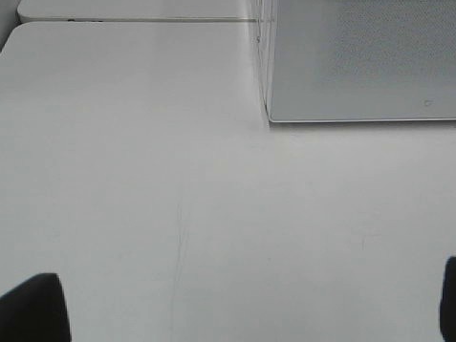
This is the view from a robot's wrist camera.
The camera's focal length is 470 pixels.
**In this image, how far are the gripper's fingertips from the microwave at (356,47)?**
38.8 cm

